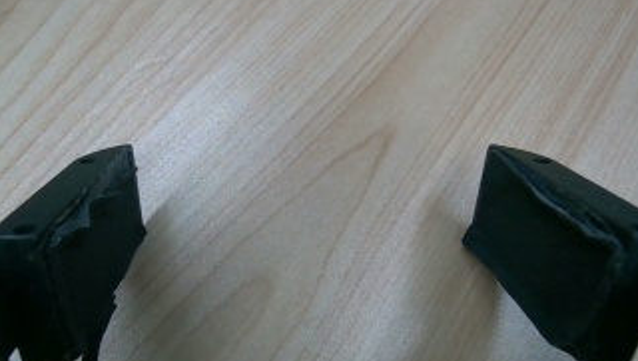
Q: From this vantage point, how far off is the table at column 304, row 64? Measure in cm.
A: Approx. 12.2 cm
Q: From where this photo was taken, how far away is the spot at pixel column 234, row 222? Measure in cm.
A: Approx. 10.0 cm
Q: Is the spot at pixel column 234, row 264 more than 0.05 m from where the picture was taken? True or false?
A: True
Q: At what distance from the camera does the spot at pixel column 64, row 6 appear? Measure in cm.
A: Approx. 12.4 cm
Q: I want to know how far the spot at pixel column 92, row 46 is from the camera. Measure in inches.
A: Approx. 4.7 in
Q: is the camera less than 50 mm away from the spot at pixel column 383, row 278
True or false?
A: False
